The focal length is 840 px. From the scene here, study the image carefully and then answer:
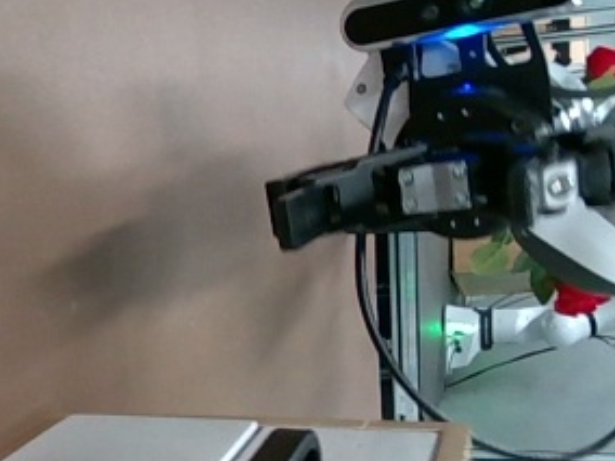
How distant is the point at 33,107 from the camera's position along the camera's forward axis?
0.414m

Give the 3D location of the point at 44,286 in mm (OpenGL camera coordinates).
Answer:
(-134, -28, -415)

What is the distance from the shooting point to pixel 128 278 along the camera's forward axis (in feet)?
1.675

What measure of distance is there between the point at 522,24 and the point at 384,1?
7.1 cm

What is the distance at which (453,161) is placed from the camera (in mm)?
426

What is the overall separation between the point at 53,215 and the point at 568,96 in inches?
10.56

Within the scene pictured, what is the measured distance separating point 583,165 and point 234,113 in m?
0.361

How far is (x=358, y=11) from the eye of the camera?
47.4 centimetres

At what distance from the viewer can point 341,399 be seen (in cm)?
115.6

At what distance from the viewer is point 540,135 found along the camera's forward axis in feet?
1.383

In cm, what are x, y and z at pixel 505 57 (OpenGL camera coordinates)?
(9.9, 8.6, -45.6)

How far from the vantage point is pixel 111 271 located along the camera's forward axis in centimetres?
48.8

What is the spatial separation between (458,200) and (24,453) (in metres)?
0.239

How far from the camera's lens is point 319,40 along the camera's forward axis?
1.082m

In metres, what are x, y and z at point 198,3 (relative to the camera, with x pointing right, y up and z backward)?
(-0.085, 0.171, -0.656)

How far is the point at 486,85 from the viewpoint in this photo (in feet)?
1.460

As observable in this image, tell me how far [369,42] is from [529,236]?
14.2 centimetres
